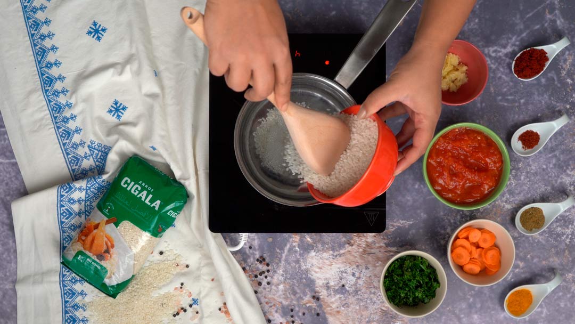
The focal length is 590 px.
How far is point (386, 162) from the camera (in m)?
0.757
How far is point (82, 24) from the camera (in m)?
0.976
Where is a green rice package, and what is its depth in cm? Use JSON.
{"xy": [125, 226], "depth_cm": 92.0}
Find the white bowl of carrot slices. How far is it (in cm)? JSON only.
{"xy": [481, 252], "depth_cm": 94.3}
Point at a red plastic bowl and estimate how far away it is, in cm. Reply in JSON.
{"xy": [373, 171], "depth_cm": 74.7}
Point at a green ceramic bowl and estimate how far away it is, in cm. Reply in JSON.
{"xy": [501, 180], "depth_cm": 92.7}
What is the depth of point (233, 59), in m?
0.653
